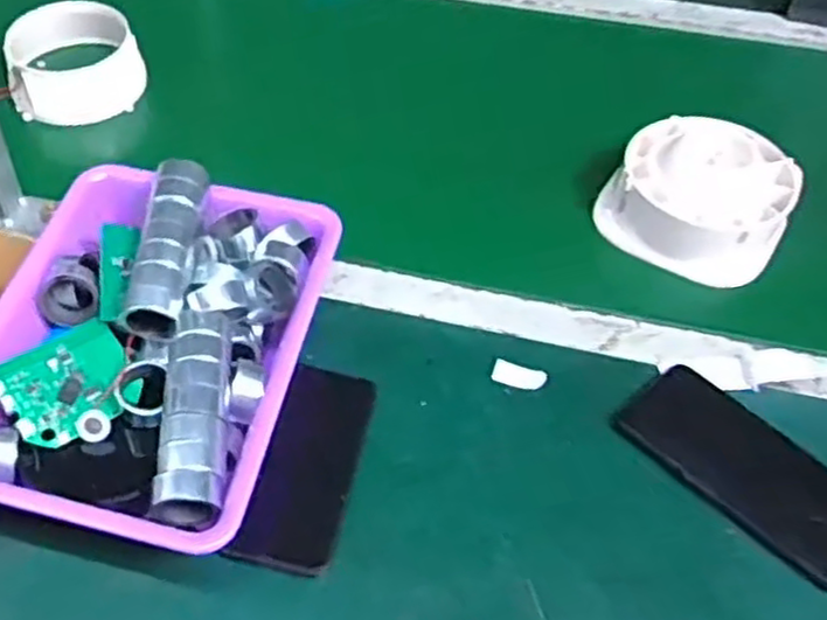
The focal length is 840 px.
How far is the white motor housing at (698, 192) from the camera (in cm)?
70.1
